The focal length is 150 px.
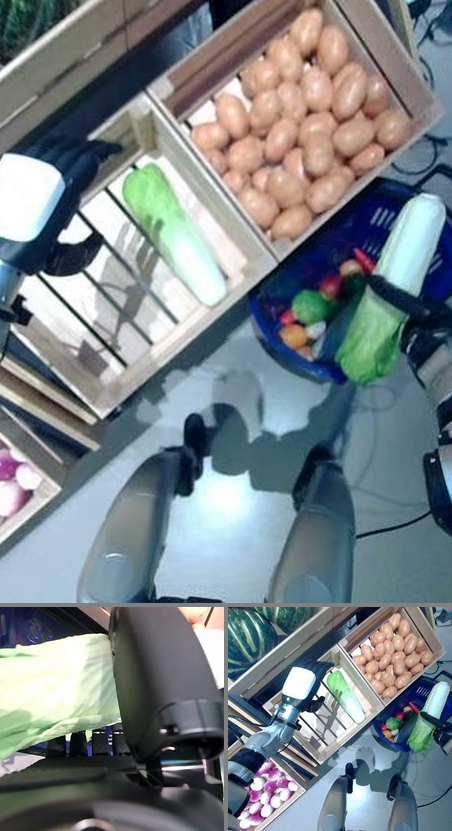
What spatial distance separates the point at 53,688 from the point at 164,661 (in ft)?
0.248

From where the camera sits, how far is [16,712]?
0.092 metres

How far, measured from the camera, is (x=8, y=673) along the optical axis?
9.2cm

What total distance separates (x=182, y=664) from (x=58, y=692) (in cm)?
7.8

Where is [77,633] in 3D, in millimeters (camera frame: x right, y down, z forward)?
(-84, -207, 344)

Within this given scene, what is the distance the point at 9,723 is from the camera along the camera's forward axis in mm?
93

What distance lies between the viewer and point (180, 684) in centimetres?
4.9

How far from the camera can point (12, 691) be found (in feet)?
0.300

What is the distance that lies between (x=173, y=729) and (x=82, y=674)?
7.9cm

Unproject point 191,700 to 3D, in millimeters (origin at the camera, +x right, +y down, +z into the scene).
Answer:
(24, -6, 48)

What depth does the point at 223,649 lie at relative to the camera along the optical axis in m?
0.134

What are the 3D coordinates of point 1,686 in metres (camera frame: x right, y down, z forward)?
(-0.073, -0.021, 0.089)

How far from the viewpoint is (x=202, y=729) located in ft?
0.150

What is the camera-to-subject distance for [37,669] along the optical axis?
98 mm

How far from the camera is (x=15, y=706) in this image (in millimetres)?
91

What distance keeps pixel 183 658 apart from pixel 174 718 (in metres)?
0.021
